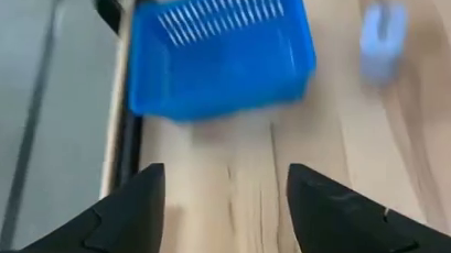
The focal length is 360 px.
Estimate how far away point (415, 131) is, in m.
0.261
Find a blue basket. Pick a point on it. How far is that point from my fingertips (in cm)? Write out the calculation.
Where the fingertips would meet: at (228, 179), depth: about 11.0 cm
Blue basket: at (218, 41), depth: about 36.0 cm
Ahead = object depth - fingertip depth = 36.0 - 11.0 = 25.0 cm
Right of the fingertips: about 1.4 cm
Down from the fingertips: about -9.5 cm
Distance = sqrt(ahead^2 + right^2 + down^2) = sqrt(25.0^2 + 1.4^2 + (-9.5)^2) = 26.8 cm
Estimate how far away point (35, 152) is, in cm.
162.0
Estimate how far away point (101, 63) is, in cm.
167.0
